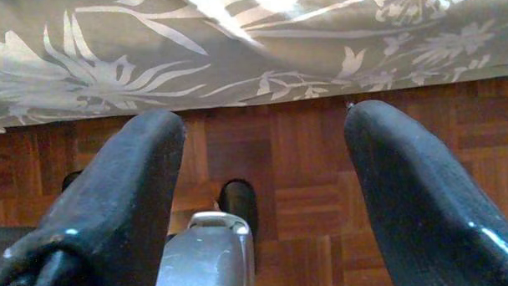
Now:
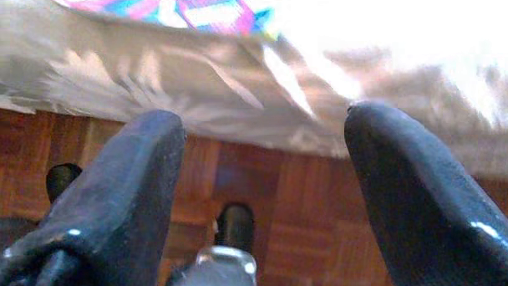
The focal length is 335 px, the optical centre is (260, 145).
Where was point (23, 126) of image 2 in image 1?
[9, 155]
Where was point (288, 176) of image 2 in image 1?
[279, 140]
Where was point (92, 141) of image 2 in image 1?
[79, 154]
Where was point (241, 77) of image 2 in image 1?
[168, 19]
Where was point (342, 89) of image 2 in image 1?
[276, 7]
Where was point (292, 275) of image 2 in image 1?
[308, 237]
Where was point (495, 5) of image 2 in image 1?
out of view
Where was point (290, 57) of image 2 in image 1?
out of view
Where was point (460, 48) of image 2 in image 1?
out of view
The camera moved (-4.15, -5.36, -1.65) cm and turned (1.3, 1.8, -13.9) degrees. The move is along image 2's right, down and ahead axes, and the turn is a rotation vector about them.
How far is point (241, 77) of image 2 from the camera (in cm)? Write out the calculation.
Match in image 1: (168, 19)
Lens distortion: small
Corrected for the turn = (168, 19) rotated by (-1.3, -1.8, 13.9) degrees = (190, 7)
Parallax in y = 7 - 77 = -70 px
Pixels from centre = 7 - 145 = -138 px
Depth = (focal length * move down - pixels from centre * move ahead) / parallax = (335 * (-5.36) - (-138) * (-1.65)) / (-70) = (-1795.6 - 227.7) / (-70) = -2023.3 / (-70) = 28.9 cm
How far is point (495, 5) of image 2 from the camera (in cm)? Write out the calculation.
Match in image 1: out of view, so can't triangulate
Depth ≈ 25.9 cm
